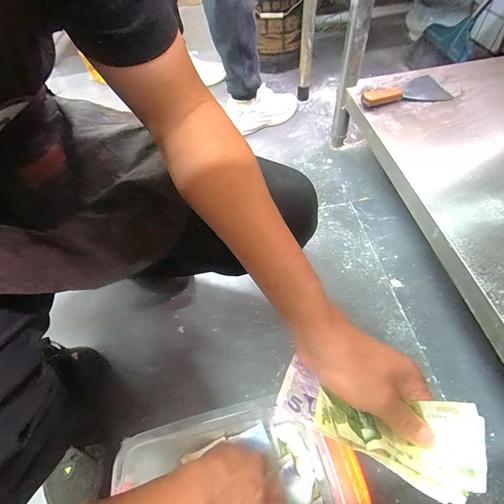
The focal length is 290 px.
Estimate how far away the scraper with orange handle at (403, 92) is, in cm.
70.6
